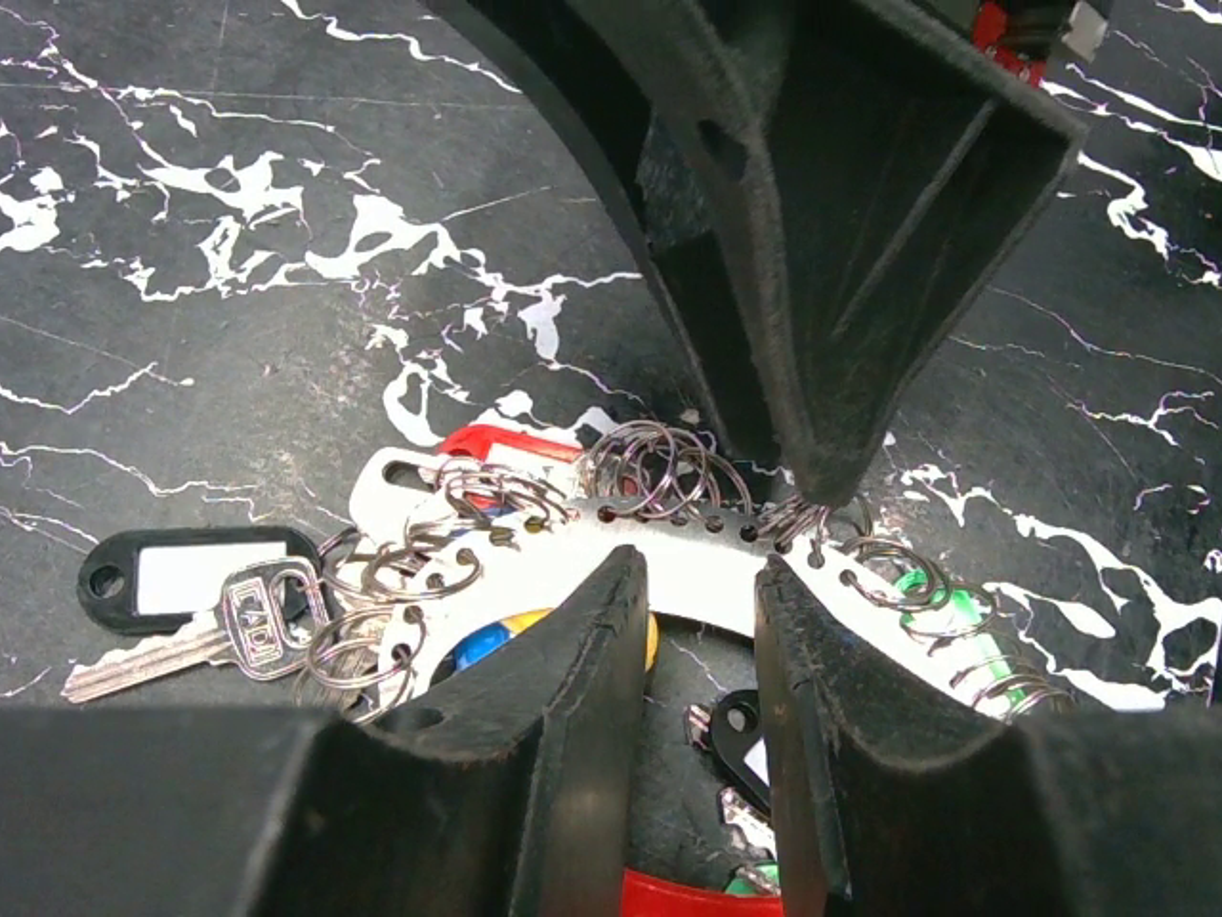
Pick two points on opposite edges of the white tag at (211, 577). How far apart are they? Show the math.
Real size ~ 1.3 cm
Edges: (209, 546), (213, 607)
Apparent size = sqrt((213 - 209)**2 + (607 - 546)**2) = 61 px
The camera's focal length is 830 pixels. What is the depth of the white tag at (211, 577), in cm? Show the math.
Distance from the camera = focal length * real size / apparent size = 830 * 1.3 / 61 = 17.7 cm
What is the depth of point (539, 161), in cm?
22.9
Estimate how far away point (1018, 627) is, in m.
0.201
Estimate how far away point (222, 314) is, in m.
0.201
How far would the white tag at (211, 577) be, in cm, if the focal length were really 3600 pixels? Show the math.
Distance from the camera = focal length * real size / apparent size = 3600 * 1.3 / 61 = 76.7 cm
